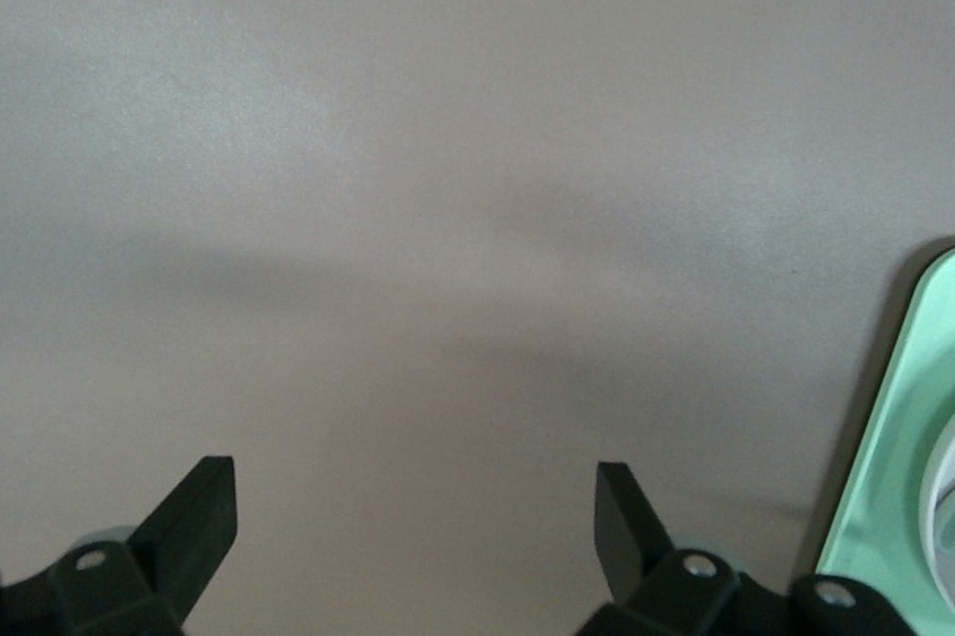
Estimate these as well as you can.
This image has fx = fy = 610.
how much to nudge the hand left or right for the tray at pixel (900, 512)
26.6 cm right
In the direction the fingers point, how far is the tray at pixel (900, 512) ahead of the jaws?
around 17.7 cm
